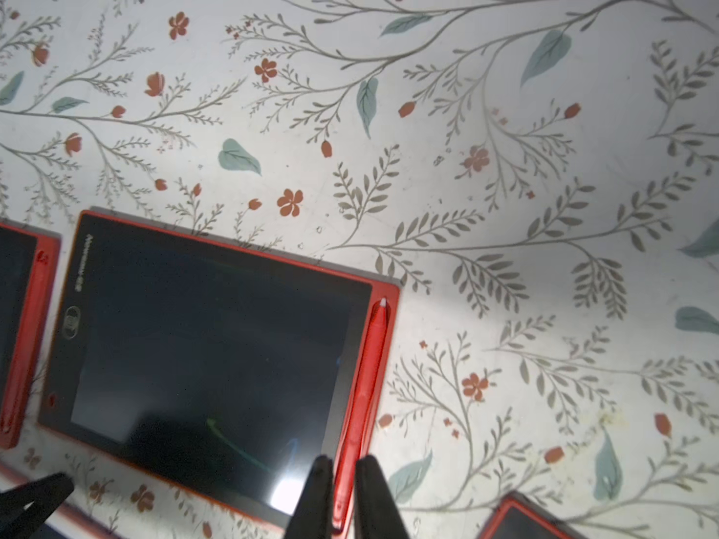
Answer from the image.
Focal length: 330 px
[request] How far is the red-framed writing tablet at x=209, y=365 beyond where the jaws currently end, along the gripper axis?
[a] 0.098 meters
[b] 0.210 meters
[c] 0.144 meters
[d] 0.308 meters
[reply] [a]
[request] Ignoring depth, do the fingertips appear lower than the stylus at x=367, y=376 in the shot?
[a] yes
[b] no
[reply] [a]
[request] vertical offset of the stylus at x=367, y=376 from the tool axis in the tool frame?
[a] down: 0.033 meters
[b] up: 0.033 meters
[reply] [a]
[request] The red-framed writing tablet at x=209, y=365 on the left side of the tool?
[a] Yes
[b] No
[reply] [a]
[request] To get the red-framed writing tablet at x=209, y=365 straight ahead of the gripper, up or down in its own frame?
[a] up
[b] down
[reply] [b]
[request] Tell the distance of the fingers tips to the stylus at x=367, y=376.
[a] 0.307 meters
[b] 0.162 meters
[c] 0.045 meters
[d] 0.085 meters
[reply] [d]
